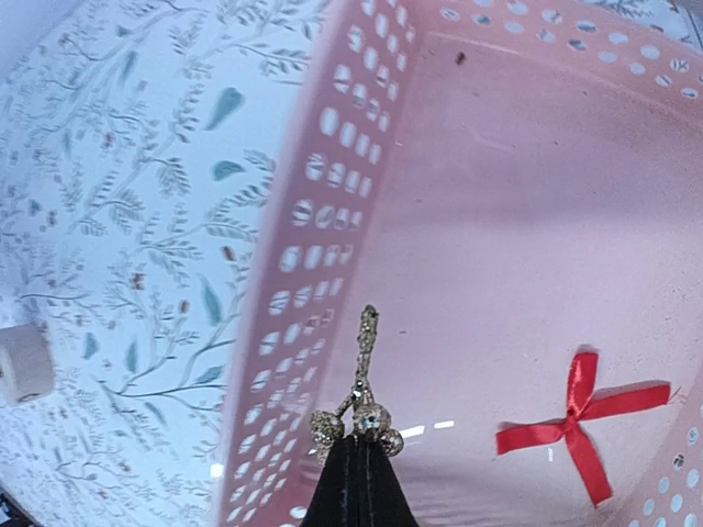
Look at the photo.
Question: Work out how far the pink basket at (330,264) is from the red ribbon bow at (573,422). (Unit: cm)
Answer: They're about 14.1 centimetres apart.

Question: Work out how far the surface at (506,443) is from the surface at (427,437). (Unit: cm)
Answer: They're about 4.1 centimetres apart.

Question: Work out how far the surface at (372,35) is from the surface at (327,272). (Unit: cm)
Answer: They're about 9.2 centimetres apart.

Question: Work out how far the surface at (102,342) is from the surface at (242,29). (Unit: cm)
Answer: They're about 25.3 centimetres apart.

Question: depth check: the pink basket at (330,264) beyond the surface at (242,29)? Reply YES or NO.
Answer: NO

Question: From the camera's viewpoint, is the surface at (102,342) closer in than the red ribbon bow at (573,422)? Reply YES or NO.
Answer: NO

